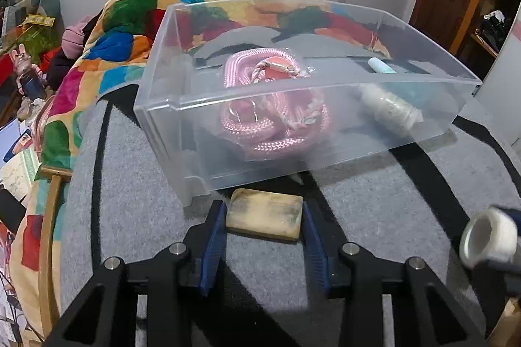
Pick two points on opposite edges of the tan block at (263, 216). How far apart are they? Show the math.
Actual span ~ 2.6 cm
Endpoints: (261, 239), (267, 191)
Span in pixels = sqrt((267 - 261)**2 + (239 - 191)**2) = 48 px
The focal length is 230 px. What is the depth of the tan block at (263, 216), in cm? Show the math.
Depth = focal length * actual span / span in pixels = 230 * 2.6 / 48 = 12.5 cm
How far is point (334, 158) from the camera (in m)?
0.144
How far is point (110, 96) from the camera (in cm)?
19.2
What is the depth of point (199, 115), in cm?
8.1
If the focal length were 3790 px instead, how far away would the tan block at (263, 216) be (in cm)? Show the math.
Depth = focal length * actual span / span in pixels = 3790 * 2.6 / 48 = 205.3 cm
